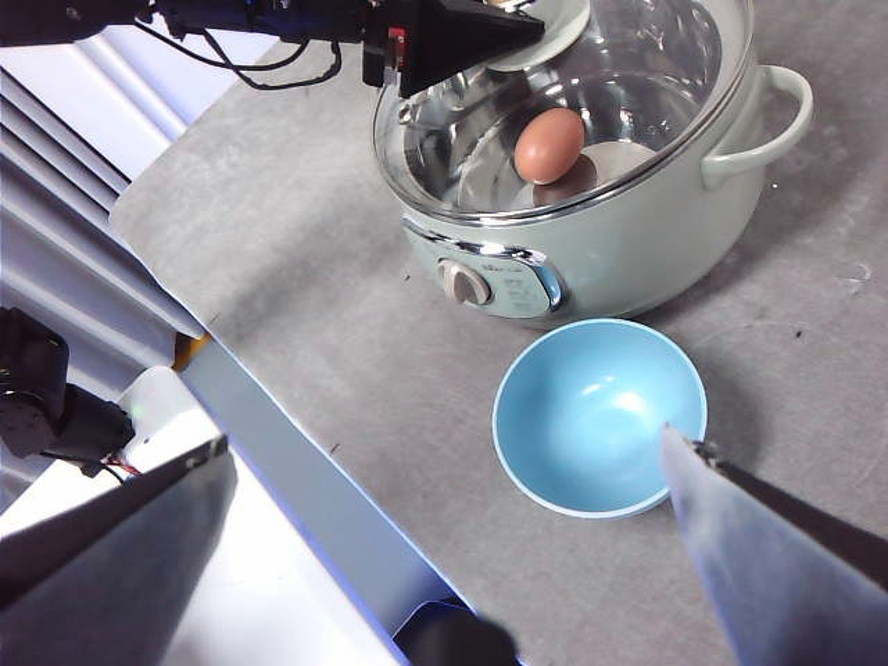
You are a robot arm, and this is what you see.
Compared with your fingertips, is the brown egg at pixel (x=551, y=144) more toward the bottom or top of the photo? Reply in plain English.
The brown egg at pixel (x=551, y=144) is nearer the top of the photo than the fingertips.

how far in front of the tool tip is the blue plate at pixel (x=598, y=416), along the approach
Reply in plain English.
Looks like 236 mm.

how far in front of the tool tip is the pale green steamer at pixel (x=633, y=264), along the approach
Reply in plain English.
Looks like 235 mm.

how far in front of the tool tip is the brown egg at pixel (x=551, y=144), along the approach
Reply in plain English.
Looks like 332 mm.

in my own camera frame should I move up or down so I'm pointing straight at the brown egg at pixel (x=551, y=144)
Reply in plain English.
Move the hand up.

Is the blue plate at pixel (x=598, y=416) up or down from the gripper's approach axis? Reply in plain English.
For pointing at the blue plate at pixel (x=598, y=416), the required vertical shift in the tool frame is down.

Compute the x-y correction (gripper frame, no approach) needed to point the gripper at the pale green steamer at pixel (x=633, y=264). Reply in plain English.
To center the pale green steamer at pixel (x=633, y=264) on the tool axis, the gripper moves 103 mm to the right and 22 mm down.

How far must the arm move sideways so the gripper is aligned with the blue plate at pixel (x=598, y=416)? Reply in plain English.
92 mm to the right to line up with the blue plate at pixel (x=598, y=416).

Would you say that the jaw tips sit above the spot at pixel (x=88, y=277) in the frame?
No.

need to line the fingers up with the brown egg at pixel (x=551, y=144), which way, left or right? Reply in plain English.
Right, that's it.

